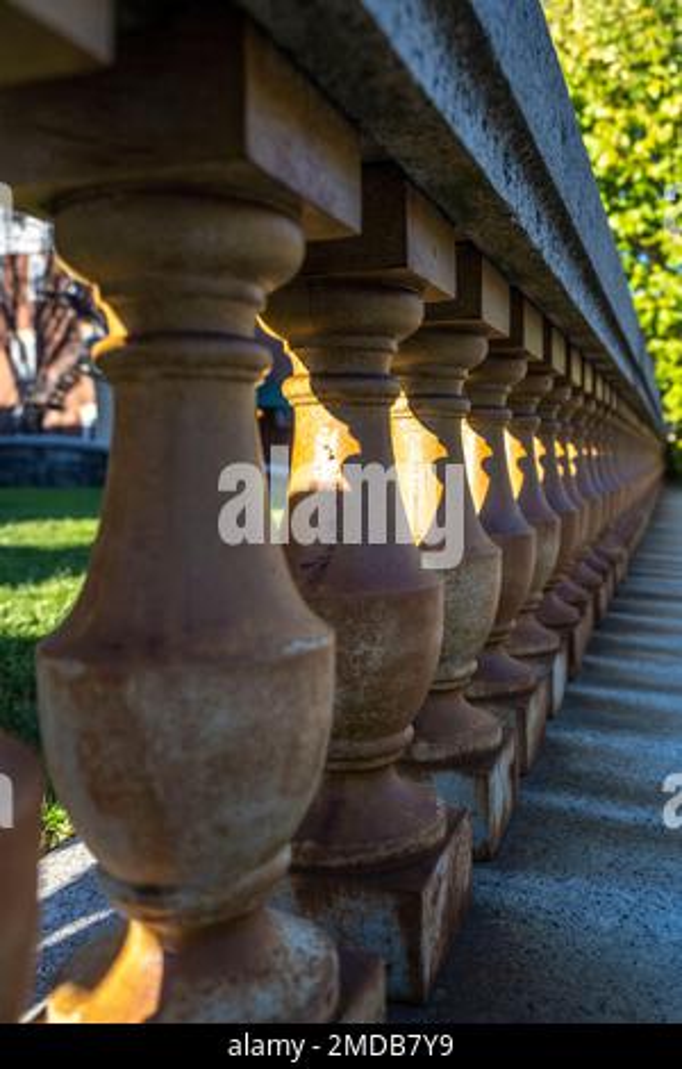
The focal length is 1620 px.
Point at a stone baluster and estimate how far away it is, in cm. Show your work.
Position in the image: (176, 572)
Edge pixels: (189, 1015), (203, 19)
Apparent size = √((203 - 189)² + (1015 - 19)²) = 996 px
Real size ≈ 55.0 cm
Depth = focal length · real size / apparent size = 1620 · 55.0 / 996 = 89.5 cm
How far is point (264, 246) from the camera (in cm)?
90.2
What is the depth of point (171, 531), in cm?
88.9
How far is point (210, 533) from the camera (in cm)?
89.2
